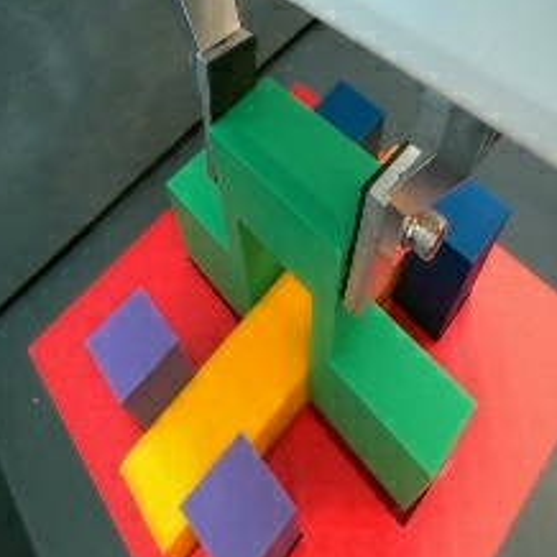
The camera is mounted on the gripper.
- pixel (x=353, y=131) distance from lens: 205 mm.
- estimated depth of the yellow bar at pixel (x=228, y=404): 180 mm.
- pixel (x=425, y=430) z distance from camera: 156 mm.
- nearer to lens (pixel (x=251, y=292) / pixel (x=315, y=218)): Pixel (x=315, y=218).
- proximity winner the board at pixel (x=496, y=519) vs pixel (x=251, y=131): Pixel (x=251, y=131).
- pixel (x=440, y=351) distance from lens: 213 mm.
